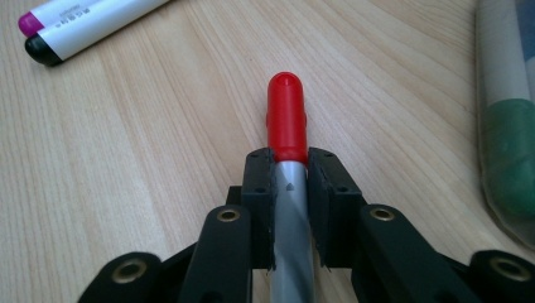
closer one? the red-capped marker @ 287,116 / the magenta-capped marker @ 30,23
The red-capped marker

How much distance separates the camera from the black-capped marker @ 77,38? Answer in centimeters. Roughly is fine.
14 centimeters

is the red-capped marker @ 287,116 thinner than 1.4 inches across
Yes

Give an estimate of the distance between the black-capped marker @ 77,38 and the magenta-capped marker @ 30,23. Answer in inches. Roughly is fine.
1 inch

